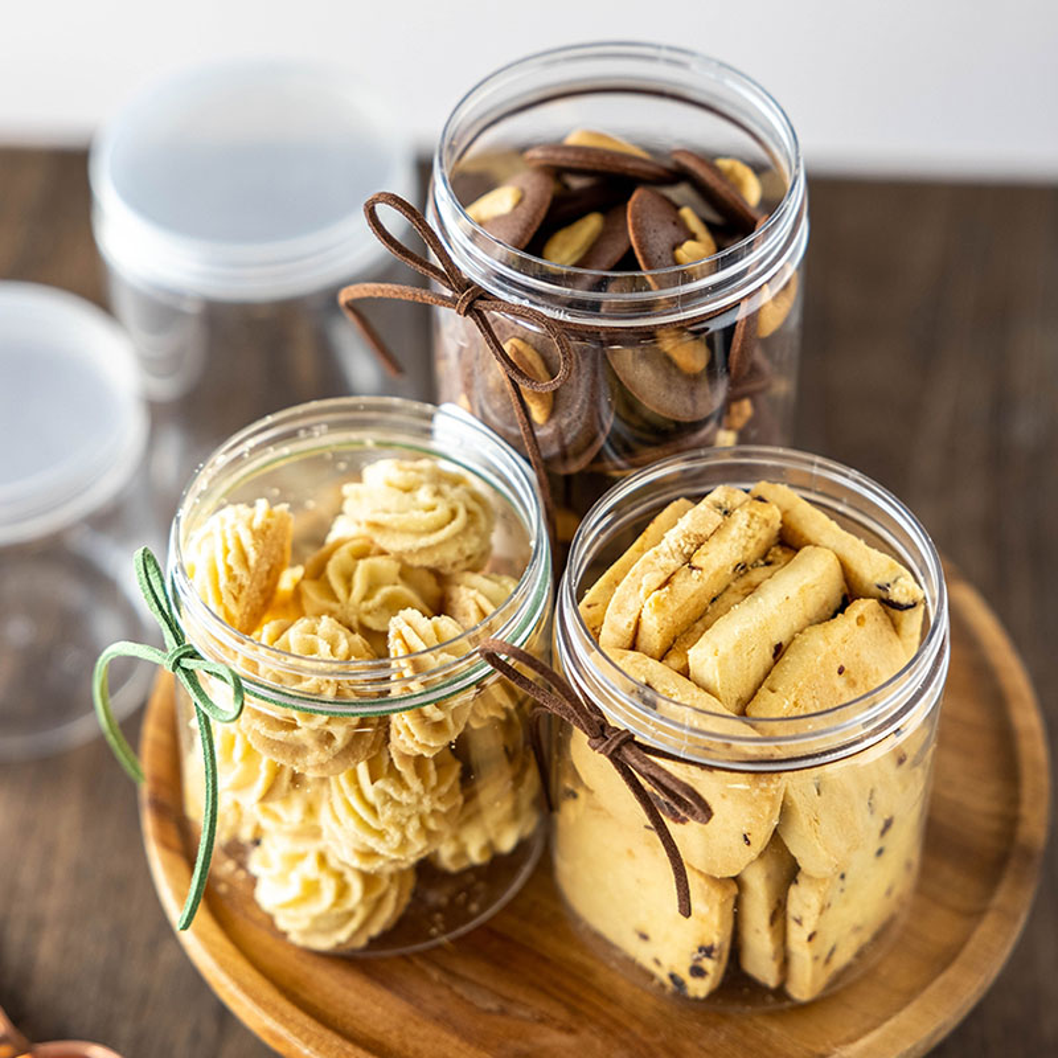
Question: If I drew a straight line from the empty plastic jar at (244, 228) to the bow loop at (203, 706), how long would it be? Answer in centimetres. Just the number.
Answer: 24.2

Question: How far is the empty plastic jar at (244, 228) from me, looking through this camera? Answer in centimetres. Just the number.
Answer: 64.9

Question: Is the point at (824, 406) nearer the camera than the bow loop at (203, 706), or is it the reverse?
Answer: bow loop at (203, 706)

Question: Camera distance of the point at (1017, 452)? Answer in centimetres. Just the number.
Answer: 67.6

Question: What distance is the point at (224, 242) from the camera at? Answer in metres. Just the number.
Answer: 0.636

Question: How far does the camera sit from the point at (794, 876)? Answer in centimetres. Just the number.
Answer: 44.0

